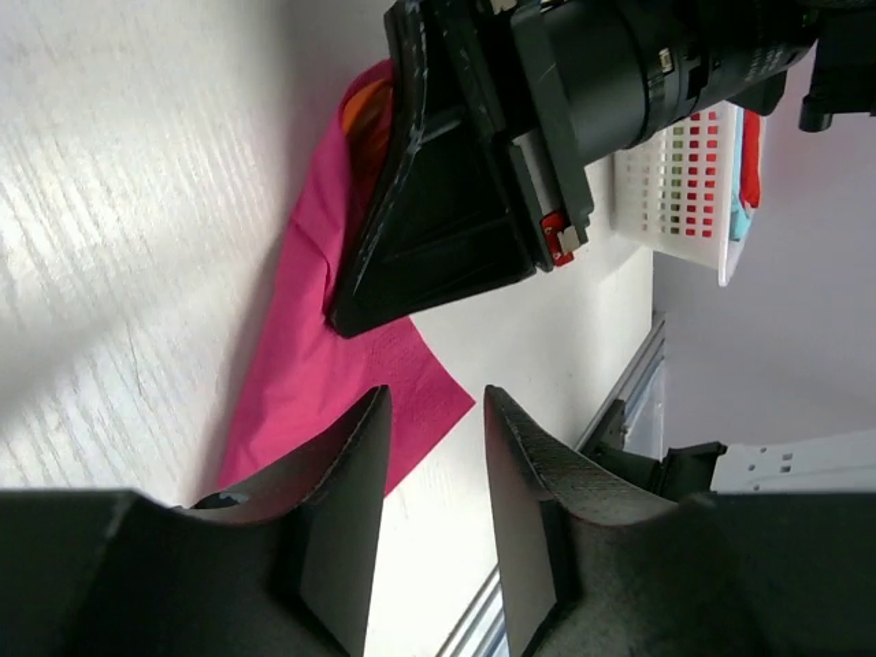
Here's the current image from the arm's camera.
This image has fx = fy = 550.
Query: In the camera view, which way is the napkin at pixel (322, 371) from the basket at pixel (671, 192): left or right?
Result: left
Query: Suppose the napkin at pixel (322, 371) doesn't move. Would the basket at pixel (671, 192) have to travel farther from the camera or closer to the camera to reach it?
Result: closer
Query: To put the napkin at pixel (322, 371) at the basket at pixel (671, 192), which way in the frame must it move? Answer with up or down.
Result: up
